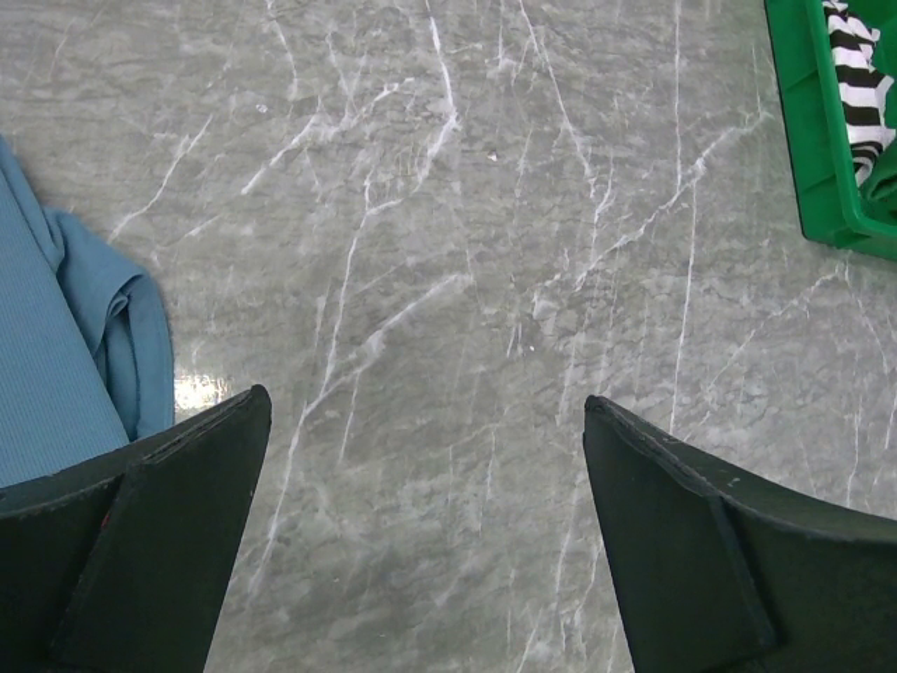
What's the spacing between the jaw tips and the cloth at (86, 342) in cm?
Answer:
22.6
